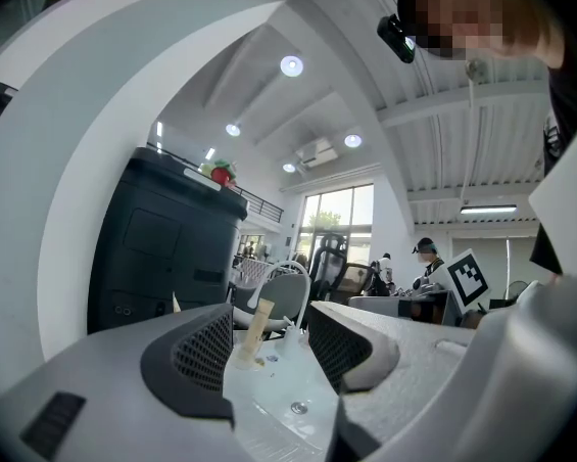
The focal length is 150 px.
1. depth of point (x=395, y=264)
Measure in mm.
Point (x=395, y=264) sits about 4141 millimetres away.
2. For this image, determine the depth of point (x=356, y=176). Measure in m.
It's 5.430 metres away.
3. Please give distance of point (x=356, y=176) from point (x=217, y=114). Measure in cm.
Around 583.6 centimetres.
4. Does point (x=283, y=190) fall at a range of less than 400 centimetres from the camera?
no
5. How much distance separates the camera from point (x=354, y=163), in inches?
Close to 205.0 inches.
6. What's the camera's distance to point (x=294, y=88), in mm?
Point (x=294, y=88) sits about 3540 millimetres away.
